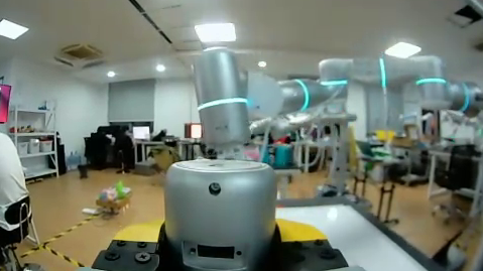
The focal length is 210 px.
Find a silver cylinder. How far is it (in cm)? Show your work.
Position in the image: (220, 84)
Edge pixels: (215, 50), (229, 147)
Apparent span = sqrt((229 - 215)^2 + (147 - 50)^2) = 98 px
Physical span ≈ 18.8 cm
Depth = focal length * physical span / apparent span = 210 * 18.8 / 98 = 40.3 cm
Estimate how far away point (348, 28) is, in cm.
266.8
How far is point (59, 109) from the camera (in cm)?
392.7
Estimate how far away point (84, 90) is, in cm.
468.6
